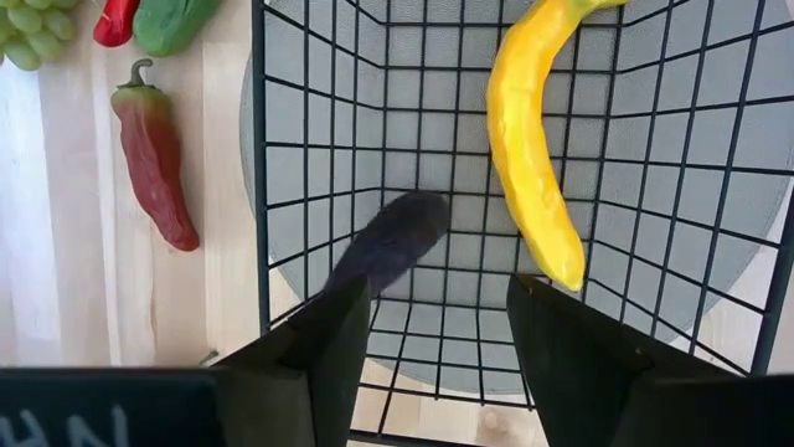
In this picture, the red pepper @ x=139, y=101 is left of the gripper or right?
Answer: That's left.
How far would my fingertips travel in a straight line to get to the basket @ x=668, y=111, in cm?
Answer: roughly 23.0 centimetres
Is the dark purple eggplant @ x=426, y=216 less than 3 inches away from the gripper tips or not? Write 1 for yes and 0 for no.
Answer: 0
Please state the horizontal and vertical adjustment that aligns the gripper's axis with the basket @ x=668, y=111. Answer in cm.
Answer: In the gripper's frame, pointing the fingers straight at the basket @ x=668, y=111 calls for a shift of 15.7 centimetres to the right and 3.8 centimetres up.
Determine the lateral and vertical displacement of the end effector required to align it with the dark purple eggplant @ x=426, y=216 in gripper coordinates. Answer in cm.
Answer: Move the gripper 0.5 centimetres to the right and 2.4 centimetres down.
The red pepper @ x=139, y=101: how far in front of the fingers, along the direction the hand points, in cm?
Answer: The red pepper @ x=139, y=101: 18.9 centimetres.
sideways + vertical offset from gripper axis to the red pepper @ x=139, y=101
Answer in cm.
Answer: To line the gripper up with the red pepper @ x=139, y=101 in its own frame, it should move 19.1 centimetres to the left and 4.2 centimetres up.
